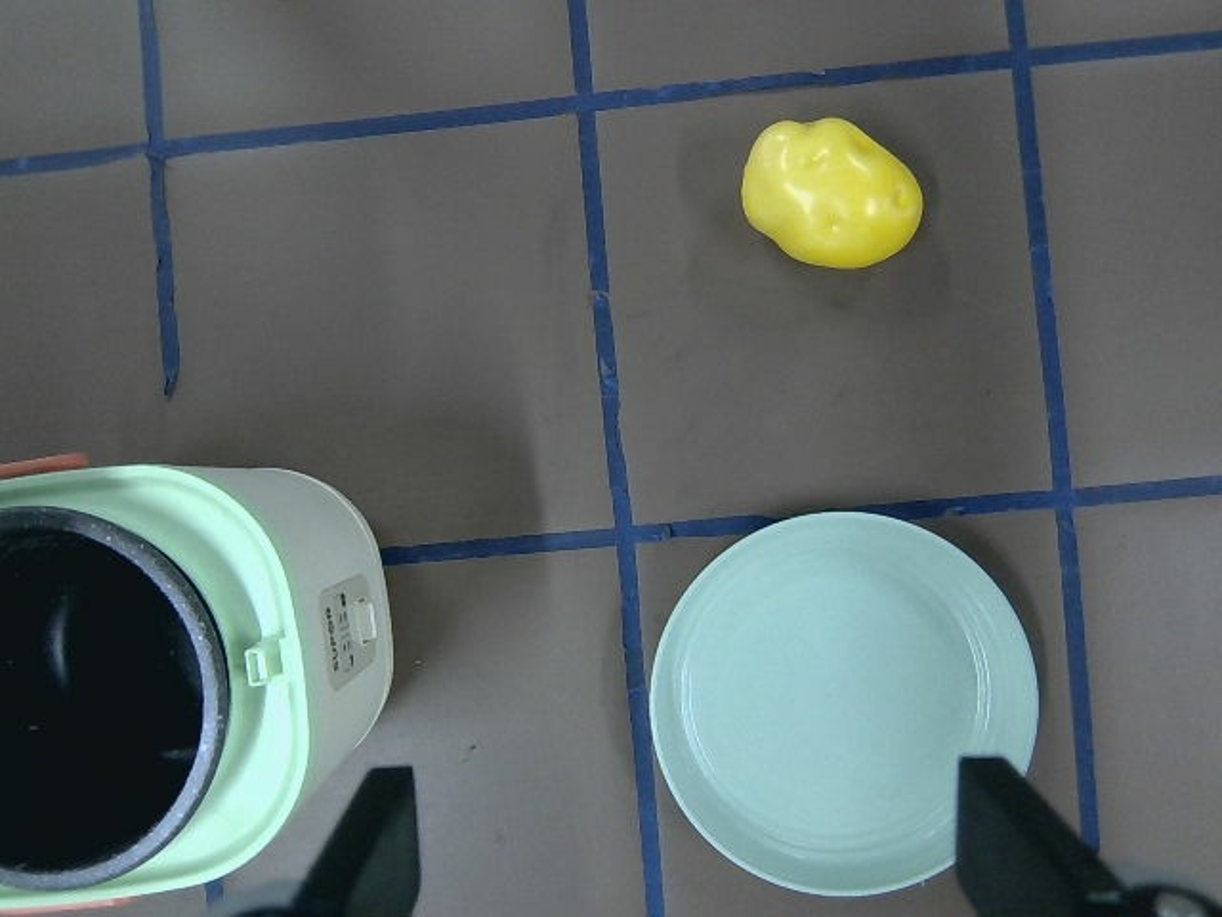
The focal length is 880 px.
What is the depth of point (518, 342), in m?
0.487
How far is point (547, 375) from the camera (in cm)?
48.7
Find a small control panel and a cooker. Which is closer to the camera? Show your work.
Small control panel: at (350, 639), depth ≈ 39.1 cm
Cooker: at (184, 690), depth ≈ 44.0 cm
Compare the depths: 39.1 < 44.0
Closer: small control panel
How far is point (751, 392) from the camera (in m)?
0.483
